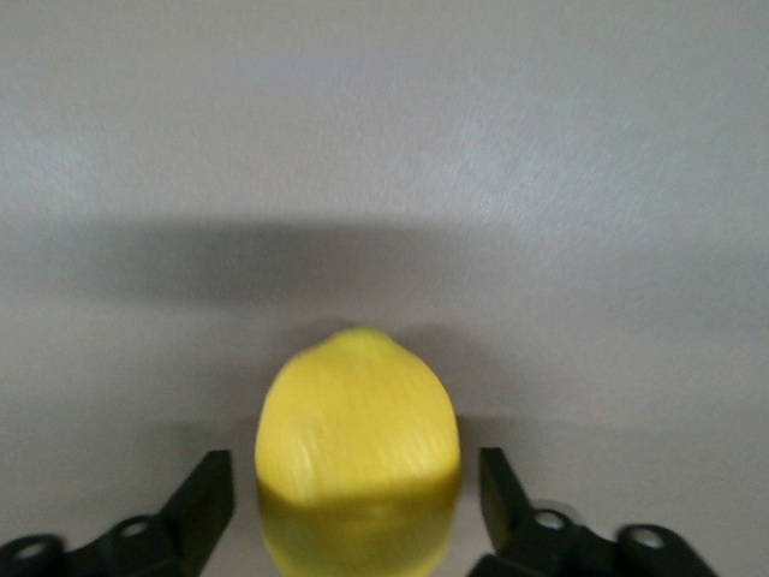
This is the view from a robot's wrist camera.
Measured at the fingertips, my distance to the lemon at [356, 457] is 5.2 centimetres.
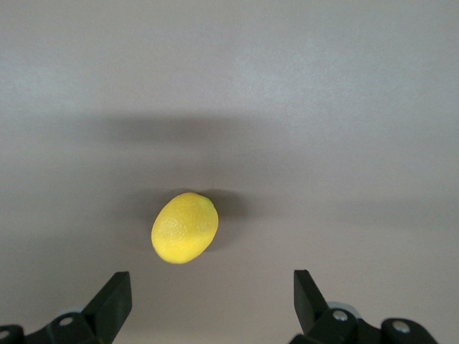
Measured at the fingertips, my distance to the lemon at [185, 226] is 9.5 centimetres.
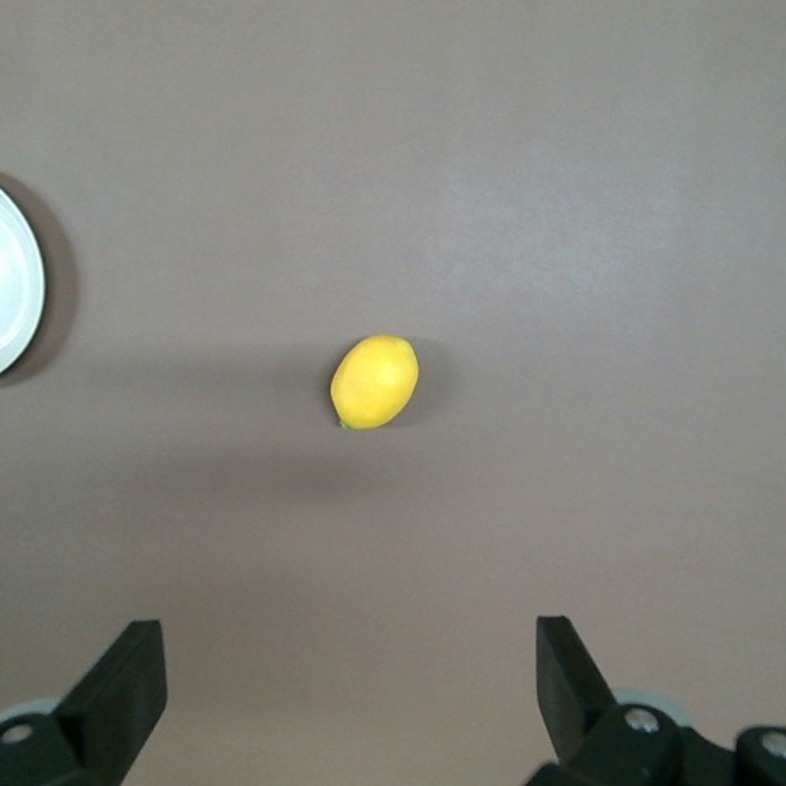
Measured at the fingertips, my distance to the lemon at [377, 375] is 34.1 centimetres.
